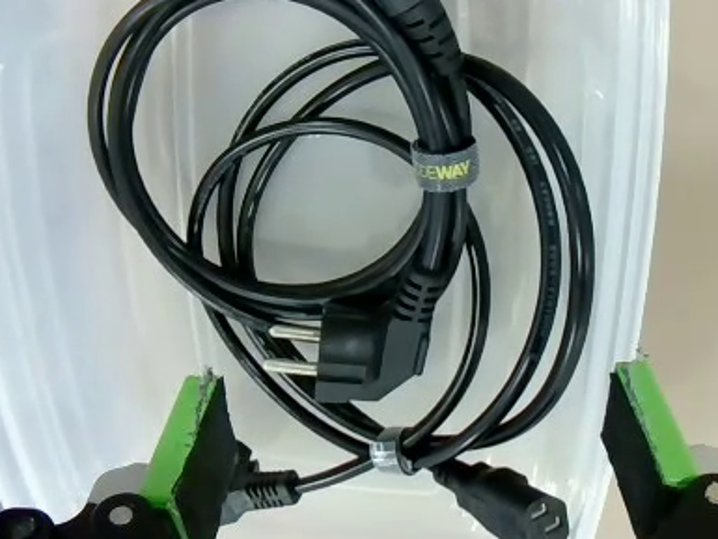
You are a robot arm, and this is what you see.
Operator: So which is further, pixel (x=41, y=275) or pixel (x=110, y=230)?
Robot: pixel (x=110, y=230)
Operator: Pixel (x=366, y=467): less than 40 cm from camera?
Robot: yes
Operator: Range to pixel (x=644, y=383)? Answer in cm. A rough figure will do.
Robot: 13 cm
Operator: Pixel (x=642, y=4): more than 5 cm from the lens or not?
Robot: yes
